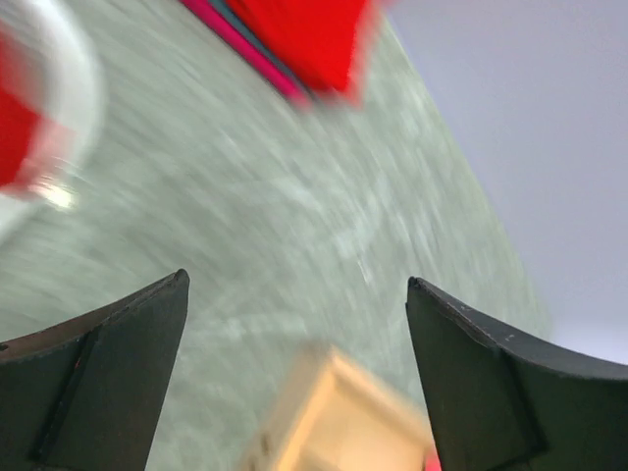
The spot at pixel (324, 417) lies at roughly 44.2 cm from the camera.
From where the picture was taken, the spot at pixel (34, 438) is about 6.9 cm away.
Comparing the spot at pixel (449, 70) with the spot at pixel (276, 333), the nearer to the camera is the spot at pixel (276, 333).
